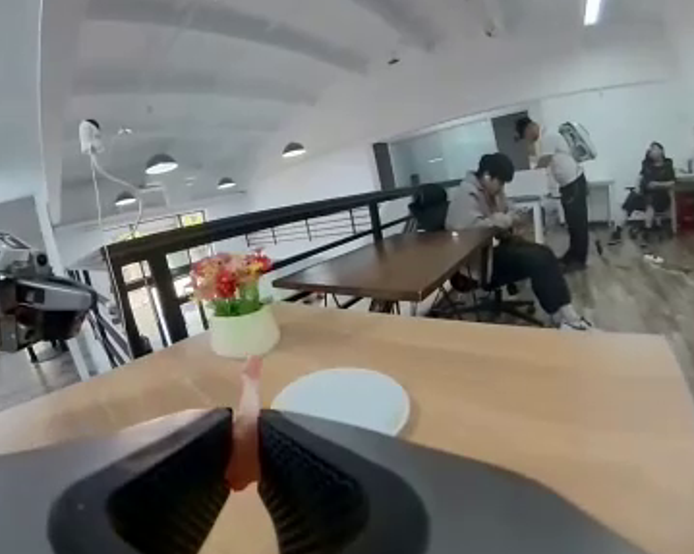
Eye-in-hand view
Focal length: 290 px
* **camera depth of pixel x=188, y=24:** 2608 mm.
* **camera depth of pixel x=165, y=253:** 825 mm.
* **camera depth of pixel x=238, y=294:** 440 mm.
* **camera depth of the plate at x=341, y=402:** 337 mm.
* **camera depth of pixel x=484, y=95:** 5171 mm.
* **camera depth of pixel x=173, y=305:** 859 mm.
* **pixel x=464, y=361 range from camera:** 409 mm.
